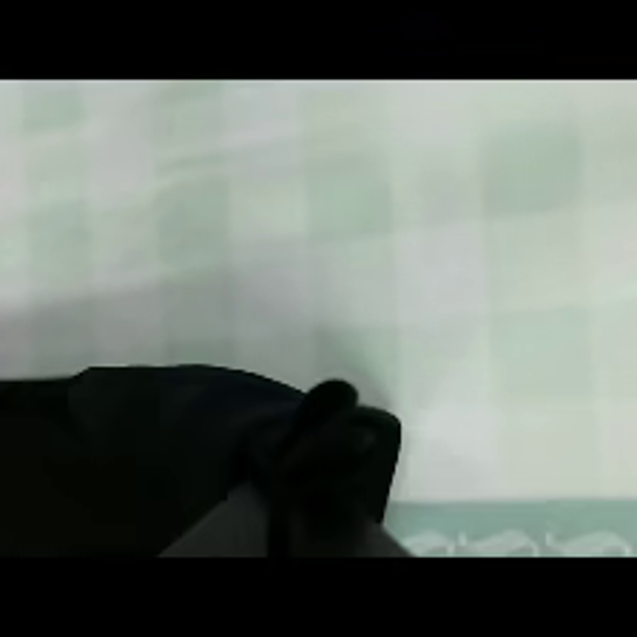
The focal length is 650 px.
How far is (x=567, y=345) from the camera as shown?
0.929 feet

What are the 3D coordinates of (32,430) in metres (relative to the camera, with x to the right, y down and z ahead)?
(-0.129, 0.041, 0.346)

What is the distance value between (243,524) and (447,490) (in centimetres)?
17.7

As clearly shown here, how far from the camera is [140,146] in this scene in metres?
0.346

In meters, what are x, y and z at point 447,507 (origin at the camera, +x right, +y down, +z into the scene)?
(0.078, 0.070, 0.298)

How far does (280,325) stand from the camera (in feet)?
1.057

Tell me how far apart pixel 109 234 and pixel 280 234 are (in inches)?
3.79

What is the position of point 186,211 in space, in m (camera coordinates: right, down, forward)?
(-0.047, -0.074, 0.338)

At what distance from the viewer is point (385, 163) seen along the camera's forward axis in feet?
1.007

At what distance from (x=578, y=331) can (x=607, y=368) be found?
1.9 centimetres

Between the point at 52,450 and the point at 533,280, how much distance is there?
0.250 m

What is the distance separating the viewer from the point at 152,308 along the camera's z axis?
1.127 feet

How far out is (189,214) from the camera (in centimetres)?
33.7

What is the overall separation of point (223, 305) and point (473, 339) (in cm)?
12.3

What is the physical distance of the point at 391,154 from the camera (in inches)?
12.06

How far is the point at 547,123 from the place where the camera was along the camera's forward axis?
286mm

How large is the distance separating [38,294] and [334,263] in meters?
0.169

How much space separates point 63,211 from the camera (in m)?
0.360
